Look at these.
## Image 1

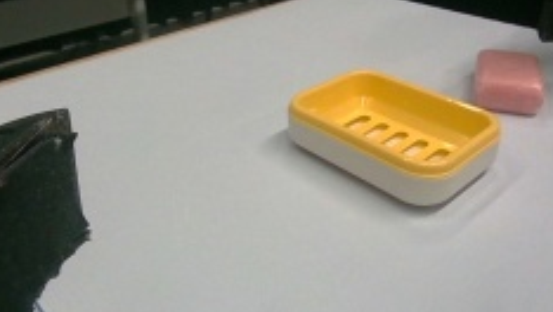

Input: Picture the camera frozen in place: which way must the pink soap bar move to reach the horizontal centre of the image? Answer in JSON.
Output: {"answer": "left"}
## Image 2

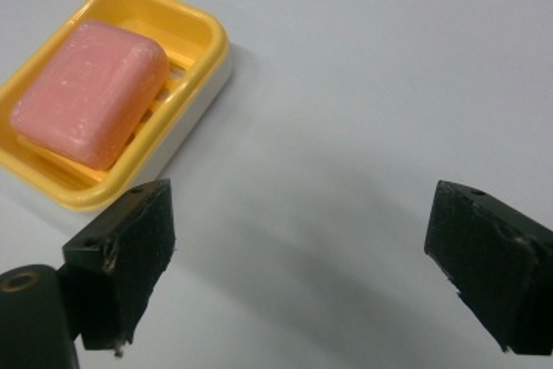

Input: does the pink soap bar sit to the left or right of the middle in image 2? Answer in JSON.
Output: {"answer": "left"}
